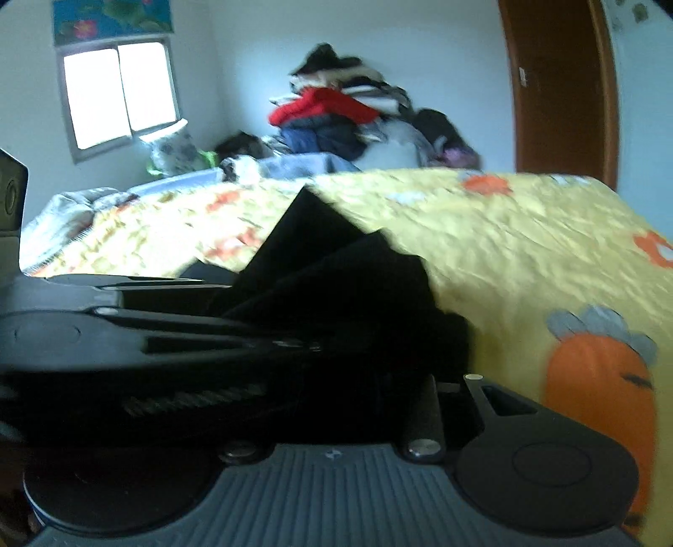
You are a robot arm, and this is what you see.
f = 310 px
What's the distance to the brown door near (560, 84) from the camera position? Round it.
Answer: ~1.38 metres
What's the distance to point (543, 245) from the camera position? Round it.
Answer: ~0.28 metres
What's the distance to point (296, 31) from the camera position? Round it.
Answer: ~1.96 metres
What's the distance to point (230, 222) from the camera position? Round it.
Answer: ~0.54 metres
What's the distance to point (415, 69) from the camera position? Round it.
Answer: ~1.83 metres
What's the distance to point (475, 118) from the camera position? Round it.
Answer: ~1.85 metres
